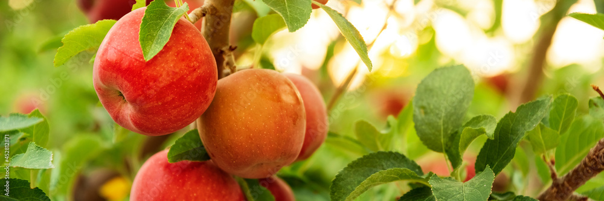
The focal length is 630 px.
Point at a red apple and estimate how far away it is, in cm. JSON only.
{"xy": [155, 78], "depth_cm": 37.7}
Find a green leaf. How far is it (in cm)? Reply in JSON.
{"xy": [441, 105], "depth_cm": 46.4}
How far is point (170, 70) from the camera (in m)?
0.378
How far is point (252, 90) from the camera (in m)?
0.423
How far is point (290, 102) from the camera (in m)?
0.432
